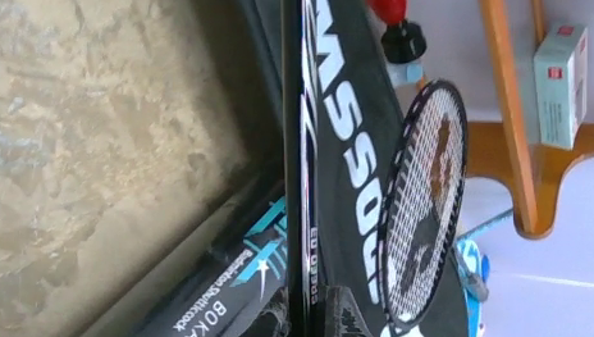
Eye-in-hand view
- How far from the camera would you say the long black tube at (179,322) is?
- I'd say 27.1 centimetres.
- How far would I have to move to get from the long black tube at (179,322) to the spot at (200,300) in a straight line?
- ~1.5 centimetres
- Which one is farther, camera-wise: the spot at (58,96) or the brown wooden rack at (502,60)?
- Looks like the brown wooden rack at (502,60).
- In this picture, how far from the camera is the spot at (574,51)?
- That's 47.8 centimetres.
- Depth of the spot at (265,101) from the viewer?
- The spot at (265,101) sits about 41.1 centimetres away.
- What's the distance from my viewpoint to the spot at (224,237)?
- That's 31.4 centimetres.
